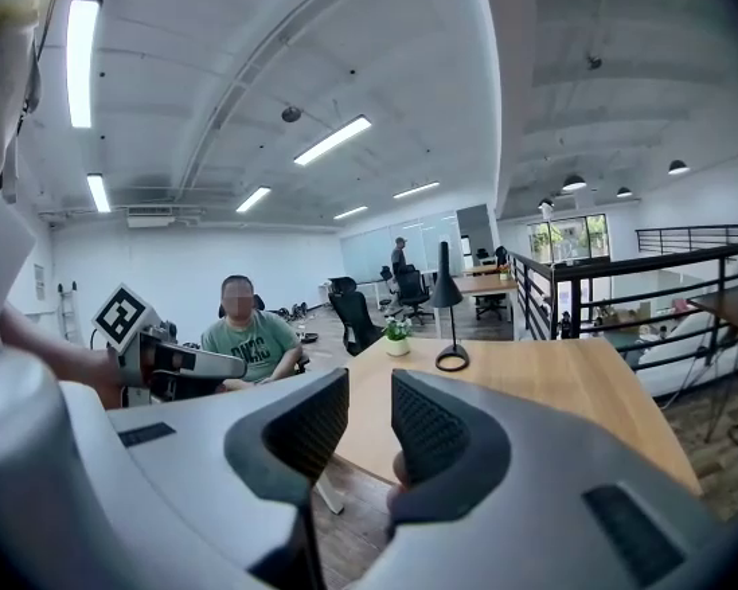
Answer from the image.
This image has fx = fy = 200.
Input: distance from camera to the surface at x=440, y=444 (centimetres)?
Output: 6.6 centimetres
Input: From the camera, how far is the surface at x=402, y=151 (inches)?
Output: 149.6 inches
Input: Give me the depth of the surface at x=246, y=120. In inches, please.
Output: 81.0 inches
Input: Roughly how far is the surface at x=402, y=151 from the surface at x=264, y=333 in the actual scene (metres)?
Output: 4.536 metres
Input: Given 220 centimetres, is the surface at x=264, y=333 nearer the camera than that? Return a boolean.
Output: true
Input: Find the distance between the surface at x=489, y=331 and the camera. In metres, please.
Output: 2.614 metres
